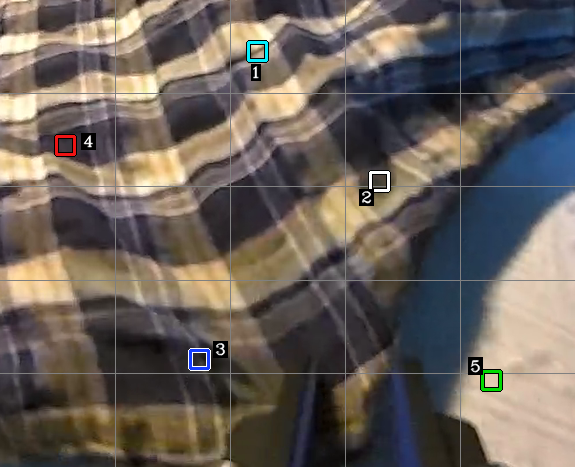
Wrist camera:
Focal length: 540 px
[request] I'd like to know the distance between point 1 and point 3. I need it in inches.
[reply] 4.3 inches
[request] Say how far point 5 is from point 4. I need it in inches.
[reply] 5.8 inches
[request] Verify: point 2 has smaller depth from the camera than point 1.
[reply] yes
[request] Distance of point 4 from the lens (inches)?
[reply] 6.4 inches
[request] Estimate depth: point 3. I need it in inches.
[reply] 4.8 inches
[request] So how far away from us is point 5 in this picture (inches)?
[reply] 5.5 inches
